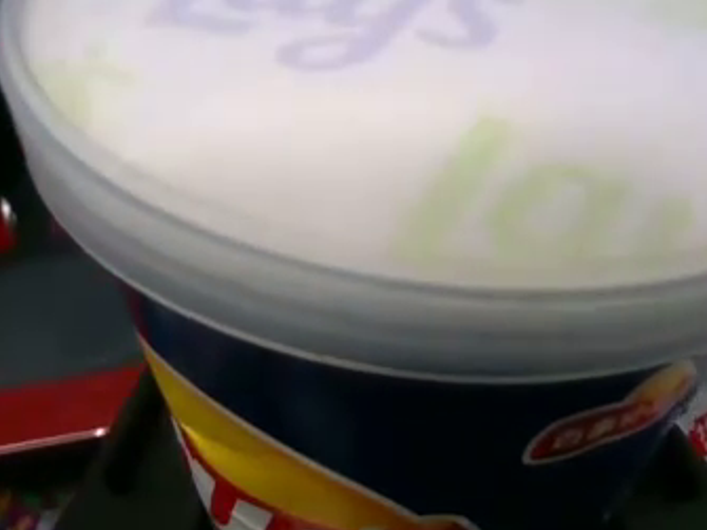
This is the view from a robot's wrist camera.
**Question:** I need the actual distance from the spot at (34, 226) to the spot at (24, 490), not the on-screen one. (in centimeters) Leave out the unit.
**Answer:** 45

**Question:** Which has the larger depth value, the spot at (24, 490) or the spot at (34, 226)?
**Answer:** spot at (24, 490)

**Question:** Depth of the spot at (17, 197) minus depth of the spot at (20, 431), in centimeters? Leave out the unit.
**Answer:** 19

